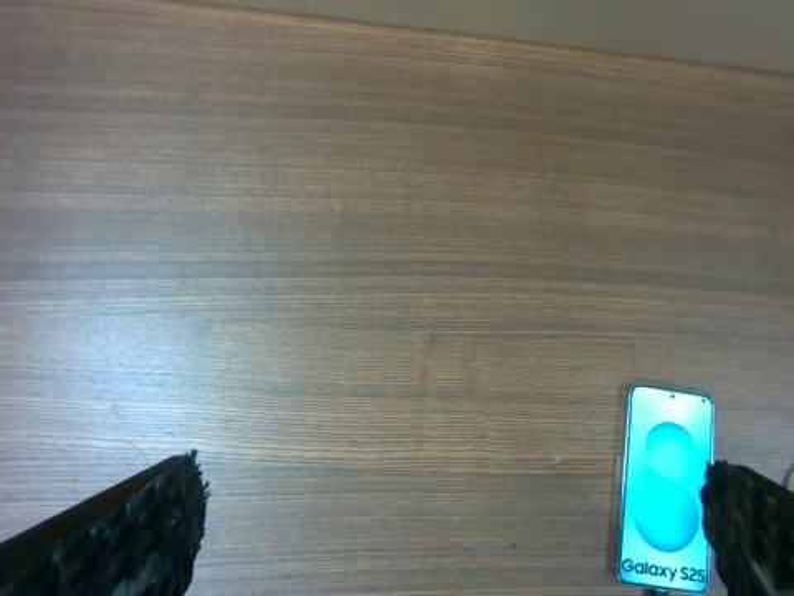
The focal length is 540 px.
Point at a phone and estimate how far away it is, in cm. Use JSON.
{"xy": [664, 560], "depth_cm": 39.8}
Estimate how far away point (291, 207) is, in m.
0.438
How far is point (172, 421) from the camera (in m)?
0.384
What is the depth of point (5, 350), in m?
0.383
